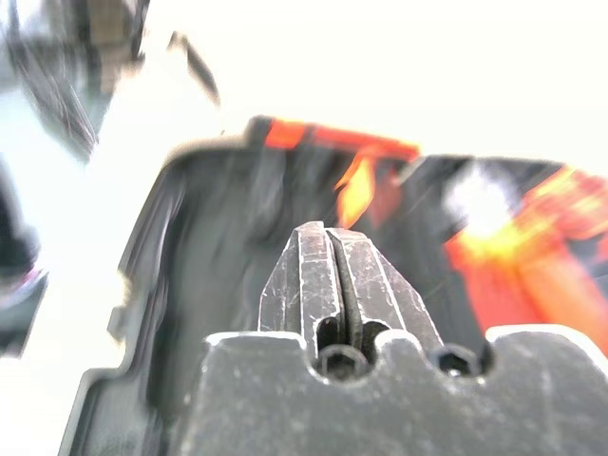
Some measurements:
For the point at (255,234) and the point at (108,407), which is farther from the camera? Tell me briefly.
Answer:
The point at (255,234) is further.
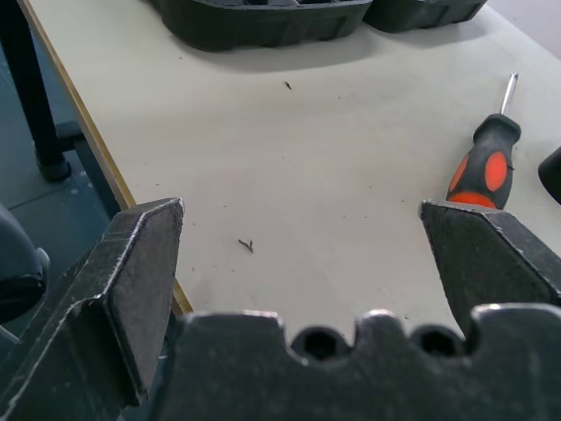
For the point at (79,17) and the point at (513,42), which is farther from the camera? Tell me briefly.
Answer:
The point at (513,42) is further.
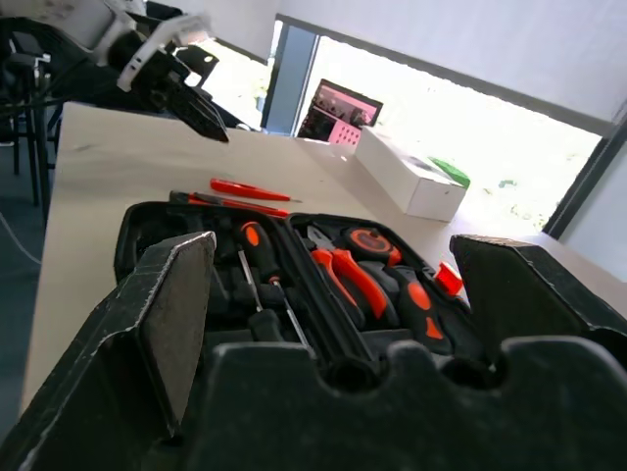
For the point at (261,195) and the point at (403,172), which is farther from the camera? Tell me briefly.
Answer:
The point at (403,172) is further.
